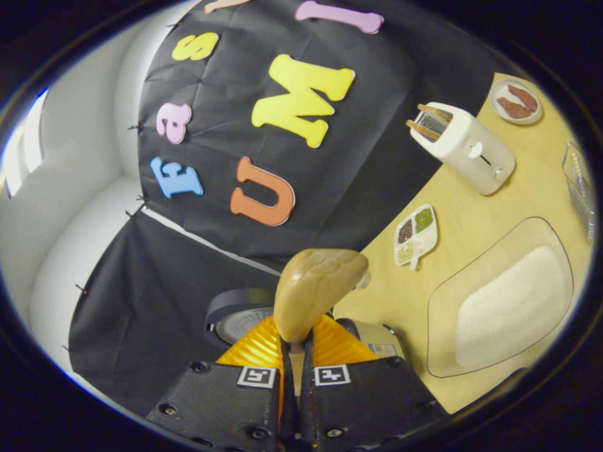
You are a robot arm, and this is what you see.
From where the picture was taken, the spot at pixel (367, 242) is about 0.810 meters away.
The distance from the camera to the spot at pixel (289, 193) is 0.774 meters.
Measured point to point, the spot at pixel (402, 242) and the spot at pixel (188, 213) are 1.022 meters apart.
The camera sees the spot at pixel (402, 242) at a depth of 0.551 meters.
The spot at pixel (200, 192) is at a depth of 0.866 meters.
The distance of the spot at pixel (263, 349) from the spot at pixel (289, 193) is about 0.722 meters.
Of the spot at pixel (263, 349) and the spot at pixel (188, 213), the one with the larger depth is the spot at pixel (188, 213).
